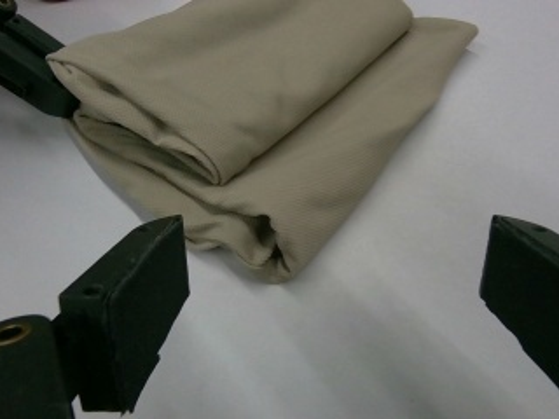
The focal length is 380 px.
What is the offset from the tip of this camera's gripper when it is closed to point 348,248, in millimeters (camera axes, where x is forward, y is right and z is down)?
(37, 12, 9)

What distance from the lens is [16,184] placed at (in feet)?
0.610

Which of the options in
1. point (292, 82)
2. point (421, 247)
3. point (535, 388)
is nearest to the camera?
point (535, 388)

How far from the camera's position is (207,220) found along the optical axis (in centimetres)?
14.3

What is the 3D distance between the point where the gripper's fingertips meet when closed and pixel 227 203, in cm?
4.1

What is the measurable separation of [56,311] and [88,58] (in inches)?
4.06

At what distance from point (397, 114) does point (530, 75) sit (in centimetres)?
8.5

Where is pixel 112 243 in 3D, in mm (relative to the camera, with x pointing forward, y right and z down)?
(160, -69, 14)

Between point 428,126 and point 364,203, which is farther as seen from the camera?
point 428,126

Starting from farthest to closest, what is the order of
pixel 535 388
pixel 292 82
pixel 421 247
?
pixel 292 82 > pixel 421 247 > pixel 535 388

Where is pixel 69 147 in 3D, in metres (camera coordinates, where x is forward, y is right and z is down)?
(0.197, -0.106, -0.031)

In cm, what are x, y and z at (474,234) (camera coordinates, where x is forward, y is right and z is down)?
(14.6, 7.7, 1.0)

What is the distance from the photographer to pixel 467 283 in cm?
13.5

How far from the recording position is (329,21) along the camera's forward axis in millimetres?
194

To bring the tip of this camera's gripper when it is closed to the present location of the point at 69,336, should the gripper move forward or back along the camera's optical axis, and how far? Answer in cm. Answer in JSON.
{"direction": "back", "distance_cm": 4.8}

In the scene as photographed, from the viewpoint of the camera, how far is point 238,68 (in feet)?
0.572

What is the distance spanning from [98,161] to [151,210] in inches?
1.71

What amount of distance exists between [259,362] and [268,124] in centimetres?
9.4

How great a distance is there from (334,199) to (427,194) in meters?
0.044

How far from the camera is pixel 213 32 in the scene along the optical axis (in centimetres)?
17.9

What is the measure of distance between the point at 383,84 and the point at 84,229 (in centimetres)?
15.6

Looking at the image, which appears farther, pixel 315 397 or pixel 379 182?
pixel 379 182

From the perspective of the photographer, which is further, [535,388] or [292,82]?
[292,82]

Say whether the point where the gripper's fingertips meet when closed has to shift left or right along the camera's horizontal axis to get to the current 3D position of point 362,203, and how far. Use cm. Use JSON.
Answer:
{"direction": "right", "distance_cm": 2.1}

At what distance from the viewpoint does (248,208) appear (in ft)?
0.420

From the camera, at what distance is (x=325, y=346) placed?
0.420 feet

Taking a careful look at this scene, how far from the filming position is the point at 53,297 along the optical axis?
14.9 centimetres
